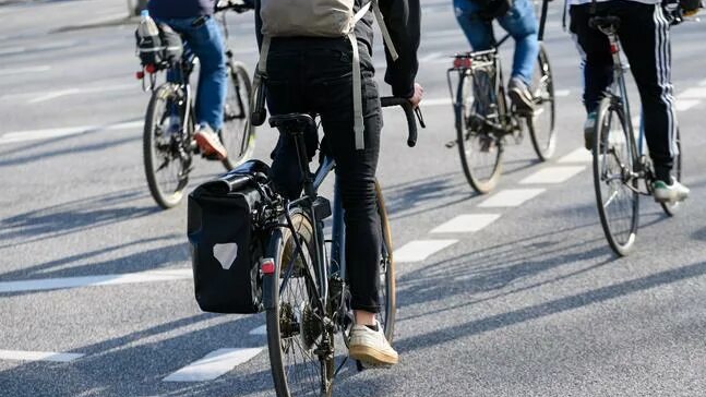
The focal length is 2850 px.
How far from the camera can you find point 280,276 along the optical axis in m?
9.13

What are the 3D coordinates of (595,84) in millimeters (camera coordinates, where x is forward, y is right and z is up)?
(14338, 1220, 574)

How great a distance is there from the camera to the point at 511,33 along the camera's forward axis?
707 inches

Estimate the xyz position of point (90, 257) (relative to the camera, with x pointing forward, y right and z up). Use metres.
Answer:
(15.81, -1.46, -0.33)

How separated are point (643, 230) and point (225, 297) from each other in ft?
21.5

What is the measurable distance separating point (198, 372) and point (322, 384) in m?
1.60

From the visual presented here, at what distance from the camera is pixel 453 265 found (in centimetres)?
1434

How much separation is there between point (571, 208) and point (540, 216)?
0.32 metres

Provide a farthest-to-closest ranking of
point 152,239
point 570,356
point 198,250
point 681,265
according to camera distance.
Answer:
point 152,239, point 681,265, point 570,356, point 198,250

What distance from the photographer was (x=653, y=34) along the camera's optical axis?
1378 centimetres

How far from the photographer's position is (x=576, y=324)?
39.4ft

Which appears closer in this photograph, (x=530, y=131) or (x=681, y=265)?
(x=681, y=265)

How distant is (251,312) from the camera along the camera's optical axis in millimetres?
9101

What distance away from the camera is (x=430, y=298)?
519 inches

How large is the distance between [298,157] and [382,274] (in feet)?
5.09

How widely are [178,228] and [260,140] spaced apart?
542 cm

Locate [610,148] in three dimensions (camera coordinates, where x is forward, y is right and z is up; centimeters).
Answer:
(1413, 128, 25)

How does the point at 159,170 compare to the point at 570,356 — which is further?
the point at 159,170

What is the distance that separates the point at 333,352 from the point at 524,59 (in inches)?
329

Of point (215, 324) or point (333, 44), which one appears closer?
point (333, 44)

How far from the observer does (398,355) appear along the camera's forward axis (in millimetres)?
11572

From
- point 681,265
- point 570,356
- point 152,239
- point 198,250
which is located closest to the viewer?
point 198,250

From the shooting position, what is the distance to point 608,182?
46.4ft
